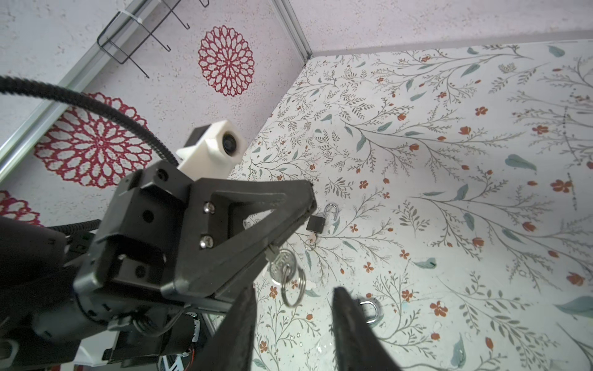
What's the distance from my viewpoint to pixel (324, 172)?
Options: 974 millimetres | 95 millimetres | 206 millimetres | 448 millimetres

448 millimetres

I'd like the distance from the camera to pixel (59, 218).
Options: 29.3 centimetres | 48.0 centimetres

48.0 centimetres

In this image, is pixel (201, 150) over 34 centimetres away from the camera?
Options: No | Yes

No

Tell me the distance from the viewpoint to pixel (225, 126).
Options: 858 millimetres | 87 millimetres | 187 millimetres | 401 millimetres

187 millimetres

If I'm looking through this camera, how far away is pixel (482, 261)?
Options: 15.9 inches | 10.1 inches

10.1 inches

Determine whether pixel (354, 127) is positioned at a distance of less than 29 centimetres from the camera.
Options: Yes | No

No

